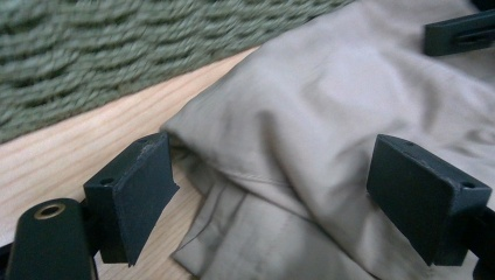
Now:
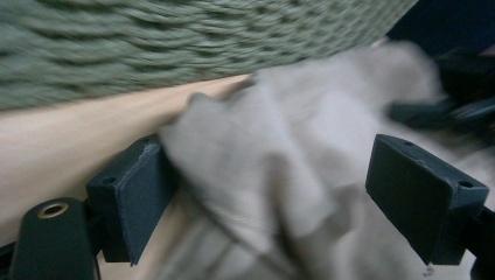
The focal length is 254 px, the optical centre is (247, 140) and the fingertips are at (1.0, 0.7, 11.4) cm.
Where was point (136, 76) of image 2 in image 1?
[157, 69]
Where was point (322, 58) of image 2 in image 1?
[336, 10]
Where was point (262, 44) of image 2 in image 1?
[265, 15]
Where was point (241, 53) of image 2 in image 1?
[246, 27]
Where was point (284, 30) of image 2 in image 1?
out of view
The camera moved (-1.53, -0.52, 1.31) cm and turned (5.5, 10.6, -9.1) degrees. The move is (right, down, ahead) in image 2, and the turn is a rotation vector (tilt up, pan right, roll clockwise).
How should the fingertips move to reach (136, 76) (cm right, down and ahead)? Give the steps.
Match in image 1: (157, 69)
Lens distortion: small
Corrected for the turn = (157, 69) rotated by (-5.5, -10.6, 9.1) degrees = (115, 72)
Parallax in x = 115 - 136 = -21 px
Pixels from centre = 115 - 247 = -132 px
Depth = (focal length · move right - pixels from centre · move ahead) / parallax = (254 · (-1.53) - (-132) · 1.31) / (-21) = (-388.62 - (-172.92)) / (-21) = -215.7 / (-21) = 10.3 cm
Right of the camera = (x - centre x) · depth / focal length = (136 - 247) · 10.3 / 254 = -4.5 cm
Down from the camera = (y - centre y) · depth / focal length = (76 - 140) · 10.3 / 254 = -2.6 cm
From the fingertips = (right, down, depth) - fingertips = (-4.5, -2.6, 10.3) - (1.0, 0.7, 11.4) = (-5.5, -3.3, -1.1) cm
If I closed now, would that point be between the fingertips? no
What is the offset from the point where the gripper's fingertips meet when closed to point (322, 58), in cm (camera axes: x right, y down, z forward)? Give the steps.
Match in image 1: (336, 10)
Lens distortion: small
Corrected for the turn = (336, 10) rotated by (-5.5, -10.6, 9.1) degrees = (299, 55)
Parallax in x = 299 - 322 = -23 px
Pixels from centre = 299 - 247 = 52 px
Depth = (focal length · move right - pixels from centre · move ahead) / parallax = (254 · (-1.53) - 52 · 1.31) / (-23) = (-388.62 - 68.12) / (-23) = -456.74 / (-23) = 19.9 cm
Right of the camera = (x - centre x) · depth / focal length = (322 - 247) · 19.9 / 254 = 5.9 cm
Down from the camera = (y - centre y) · depth / focal length = (58 - 140) · 19.9 / 254 = -6.4 cm
From the fingertips = (right, down, depth) - fingertips = (5.9, -6.4, 19.9) - (1.0, 0.7, 11.4) = (4.9, -7.1, 8.5) cm
If I closed now, would that point be between the fingertips? no
